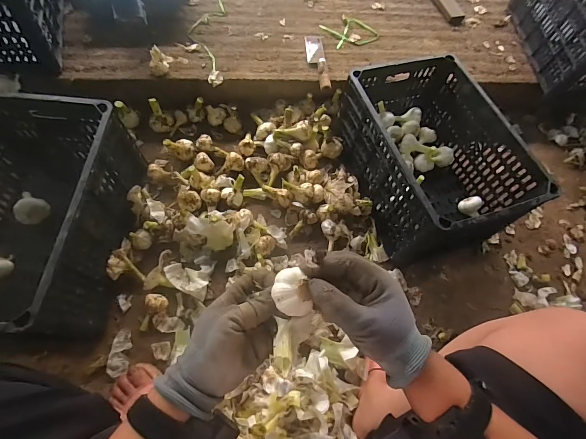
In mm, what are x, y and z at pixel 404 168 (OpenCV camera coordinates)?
(223, -103, 641)

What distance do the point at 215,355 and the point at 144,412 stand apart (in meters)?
0.073

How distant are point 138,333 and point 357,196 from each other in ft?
2.003

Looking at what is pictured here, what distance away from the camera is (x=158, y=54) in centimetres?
82.1

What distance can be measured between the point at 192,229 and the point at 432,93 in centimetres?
75.7

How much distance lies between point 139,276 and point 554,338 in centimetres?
73.1

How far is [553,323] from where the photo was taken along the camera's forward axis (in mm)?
334

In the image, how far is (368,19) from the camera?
1.048 m

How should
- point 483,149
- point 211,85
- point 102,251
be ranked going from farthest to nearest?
point 211,85, point 483,149, point 102,251

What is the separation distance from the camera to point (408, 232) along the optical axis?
0.696m

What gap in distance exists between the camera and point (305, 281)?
0.295 m

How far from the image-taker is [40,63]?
0.819 meters

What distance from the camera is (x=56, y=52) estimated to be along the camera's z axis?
0.882 m

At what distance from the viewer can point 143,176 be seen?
2.698 ft

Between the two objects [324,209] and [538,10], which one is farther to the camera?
[538,10]

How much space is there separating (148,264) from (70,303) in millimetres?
201

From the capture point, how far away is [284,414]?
0.567 m

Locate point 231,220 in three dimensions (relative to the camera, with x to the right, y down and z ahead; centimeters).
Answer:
(-15.1, 0.2, 78.8)

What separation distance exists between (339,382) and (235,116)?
2.432ft

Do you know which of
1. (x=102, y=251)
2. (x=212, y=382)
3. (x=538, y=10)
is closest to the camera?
(x=212, y=382)

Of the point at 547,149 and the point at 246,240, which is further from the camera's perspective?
the point at 547,149

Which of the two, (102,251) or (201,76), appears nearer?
(102,251)

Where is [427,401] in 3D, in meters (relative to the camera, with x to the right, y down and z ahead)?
(0.117, 0.159, 0.278)
